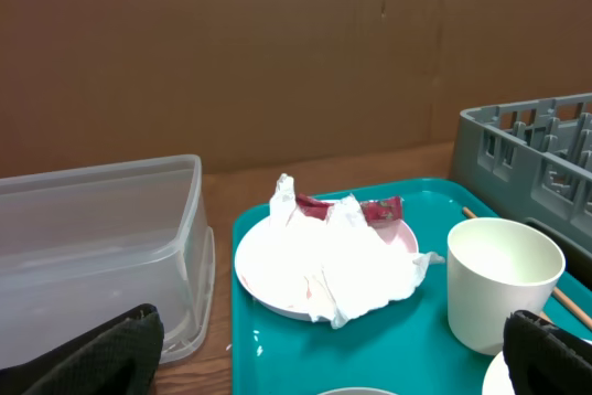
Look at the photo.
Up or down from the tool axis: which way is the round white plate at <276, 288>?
Down
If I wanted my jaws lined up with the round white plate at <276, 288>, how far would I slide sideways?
Left by 5.6 centimeters
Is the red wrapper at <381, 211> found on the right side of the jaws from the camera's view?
Yes
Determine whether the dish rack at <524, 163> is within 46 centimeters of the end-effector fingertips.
Yes
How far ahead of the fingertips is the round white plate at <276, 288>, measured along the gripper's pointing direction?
Approximately 19.8 centimeters
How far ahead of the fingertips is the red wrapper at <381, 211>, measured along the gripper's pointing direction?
Approximately 27.6 centimeters
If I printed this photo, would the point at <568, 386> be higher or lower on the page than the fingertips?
Lower
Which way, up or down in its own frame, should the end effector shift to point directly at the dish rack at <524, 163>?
Down
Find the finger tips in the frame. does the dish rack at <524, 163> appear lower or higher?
Higher
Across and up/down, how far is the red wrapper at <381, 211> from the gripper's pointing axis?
Right by 5.1 centimeters; down by 11.3 centimeters
